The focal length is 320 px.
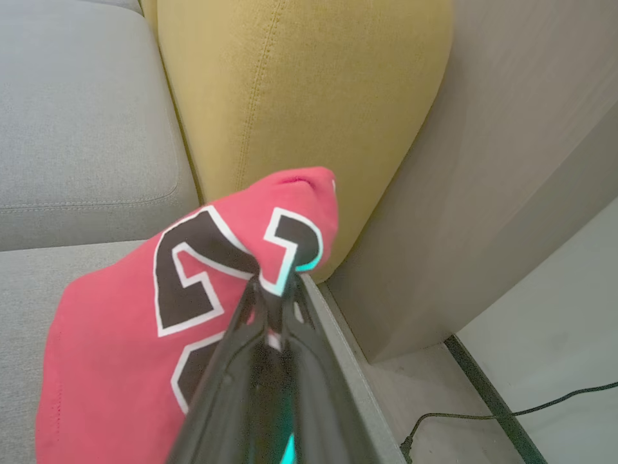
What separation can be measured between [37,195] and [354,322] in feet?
2.082

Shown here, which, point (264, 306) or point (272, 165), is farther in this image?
point (272, 165)

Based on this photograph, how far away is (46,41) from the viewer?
718mm

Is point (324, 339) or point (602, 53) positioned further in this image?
point (602, 53)

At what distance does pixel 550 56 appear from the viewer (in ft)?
1.303

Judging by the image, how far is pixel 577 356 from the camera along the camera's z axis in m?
0.539

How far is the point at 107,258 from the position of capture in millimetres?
334

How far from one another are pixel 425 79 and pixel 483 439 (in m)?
0.641

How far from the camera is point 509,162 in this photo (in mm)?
444

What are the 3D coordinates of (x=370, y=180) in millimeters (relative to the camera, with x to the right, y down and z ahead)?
(100, -84, 547)

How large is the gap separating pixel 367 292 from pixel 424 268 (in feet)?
0.502

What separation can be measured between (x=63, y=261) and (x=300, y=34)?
360 mm

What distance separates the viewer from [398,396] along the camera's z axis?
2.037 ft

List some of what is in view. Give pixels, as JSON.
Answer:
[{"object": "folded garment", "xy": [116, 348]}]

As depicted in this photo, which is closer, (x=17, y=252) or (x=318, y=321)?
(x=318, y=321)

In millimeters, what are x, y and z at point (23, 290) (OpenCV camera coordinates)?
(-276, 56, 268)

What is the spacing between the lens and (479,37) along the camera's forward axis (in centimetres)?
46.4

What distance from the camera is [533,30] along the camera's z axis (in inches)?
16.11
